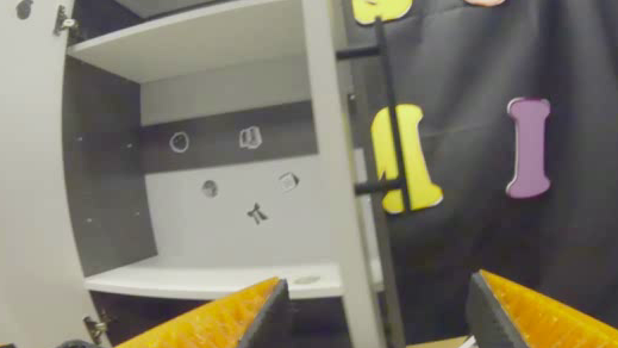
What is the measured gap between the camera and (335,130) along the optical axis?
20.3cm

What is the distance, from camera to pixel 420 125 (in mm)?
926

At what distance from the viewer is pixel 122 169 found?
749mm

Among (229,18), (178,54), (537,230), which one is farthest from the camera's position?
(537,230)

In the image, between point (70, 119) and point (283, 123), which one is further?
point (283, 123)

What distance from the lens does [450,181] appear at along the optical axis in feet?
2.986

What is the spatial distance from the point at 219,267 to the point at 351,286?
58.2 cm

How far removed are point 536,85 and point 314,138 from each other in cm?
61.8

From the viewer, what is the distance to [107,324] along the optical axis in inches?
23.70

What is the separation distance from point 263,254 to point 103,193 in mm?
354

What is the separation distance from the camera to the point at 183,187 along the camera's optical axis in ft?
2.670

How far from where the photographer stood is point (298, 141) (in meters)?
0.752

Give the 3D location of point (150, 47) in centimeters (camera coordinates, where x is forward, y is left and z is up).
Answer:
(61.7, 29.5, 24.7)

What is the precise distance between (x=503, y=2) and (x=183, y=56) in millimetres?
862

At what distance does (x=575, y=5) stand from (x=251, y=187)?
1.024 m

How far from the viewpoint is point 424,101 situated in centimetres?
92.4

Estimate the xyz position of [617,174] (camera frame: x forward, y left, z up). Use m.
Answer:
(0.768, -0.800, -0.028)

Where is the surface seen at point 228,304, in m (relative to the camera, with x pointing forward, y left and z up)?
(0.132, 0.031, -0.055)

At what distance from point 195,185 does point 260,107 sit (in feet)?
0.774

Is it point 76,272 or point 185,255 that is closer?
point 76,272

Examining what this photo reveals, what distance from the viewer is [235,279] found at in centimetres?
62.6

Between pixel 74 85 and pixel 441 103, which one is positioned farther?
pixel 441 103

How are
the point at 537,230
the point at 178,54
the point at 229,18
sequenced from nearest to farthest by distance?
the point at 229,18 → the point at 178,54 → the point at 537,230
